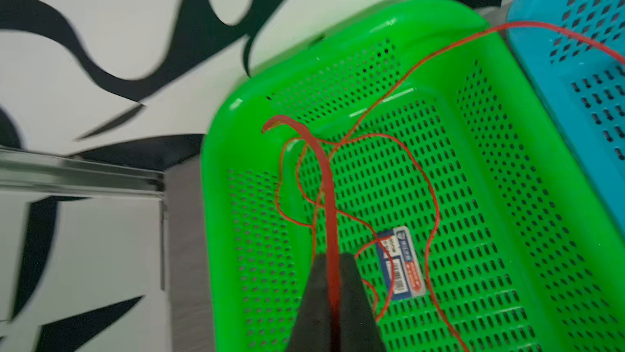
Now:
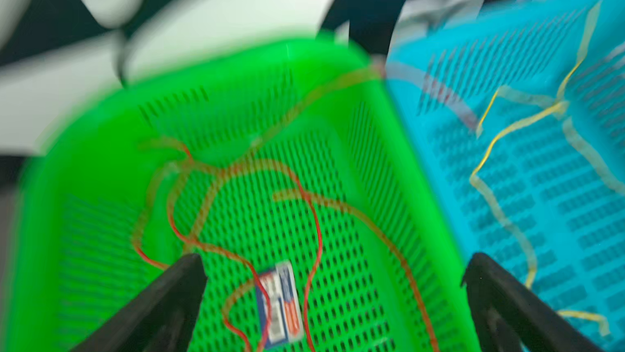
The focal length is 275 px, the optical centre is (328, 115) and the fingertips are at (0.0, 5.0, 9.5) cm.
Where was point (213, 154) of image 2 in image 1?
[325, 128]
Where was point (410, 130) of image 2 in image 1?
[539, 86]
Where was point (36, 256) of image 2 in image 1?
[218, 213]
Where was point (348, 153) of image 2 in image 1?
[460, 118]
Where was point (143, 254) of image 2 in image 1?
[282, 213]
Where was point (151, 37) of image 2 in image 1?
[268, 31]
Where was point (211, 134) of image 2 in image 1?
[321, 111]
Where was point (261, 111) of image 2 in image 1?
[365, 84]
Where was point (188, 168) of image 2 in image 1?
[306, 141]
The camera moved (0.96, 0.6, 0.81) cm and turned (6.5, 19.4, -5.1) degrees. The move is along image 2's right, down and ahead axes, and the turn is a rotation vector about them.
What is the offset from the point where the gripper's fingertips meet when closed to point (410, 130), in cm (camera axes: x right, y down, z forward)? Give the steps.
Same point in image 1: (539, 86)
Lens distortion: small
With the camera's turn undone = (539, 86) rotated by (-6.5, -19.4, 5.1) degrees = (418, 132)
Parallax in x = 418 - 410 = 8 px, too small to triangulate
Estimated depth ≈ 19.6 cm
Right of the camera = (x - centre x) * depth / focal length = (410 - 328) * 19.6 / 275 = 5.8 cm
Down from the camera = (y - centre y) * depth / focal length = (130 - 115) * 19.6 / 275 = 1.1 cm
Offset = (right, down, depth) - fingertips = (5.8, 1.1, 19.6) - (0.0, 5.0, 9.5) = (5.8, -3.9, 10.1) cm
Would the fingertips close on that exact spot? no
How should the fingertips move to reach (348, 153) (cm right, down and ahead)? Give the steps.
Same point in image 1: (460, 118)
Lens distortion: small
With the camera's turn undone = (460, 118) rotated by (-6.5, -19.4, 5.1) degrees = (357, 155)
Parallax in x = 357 - 348 = 9 px, too small to triangulate
Estimated depth ≈ 28.0 cm
Right of the camera ≈ 2.0 cm
Down from the camera ≈ 3.6 cm
Offset = (right, down, depth) - fingertips = (2.0, 3.6, 28.0) - (0.0, 5.0, 9.5) = (2.0, -1.4, 18.5) cm
Would the fingertips close on that exact spot? no
